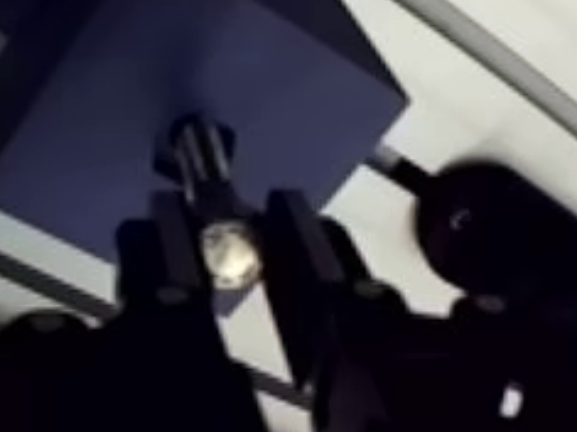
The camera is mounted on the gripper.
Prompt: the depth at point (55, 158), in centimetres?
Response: Approximately 21 cm.

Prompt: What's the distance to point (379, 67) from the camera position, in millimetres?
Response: 224 mm or so.

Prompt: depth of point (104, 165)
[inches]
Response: I'd estimate 8 in.

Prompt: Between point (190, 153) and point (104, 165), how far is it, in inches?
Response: Straight line: 1 in.

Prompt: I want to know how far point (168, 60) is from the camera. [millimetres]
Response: About 199 mm.

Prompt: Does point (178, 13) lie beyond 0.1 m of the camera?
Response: yep

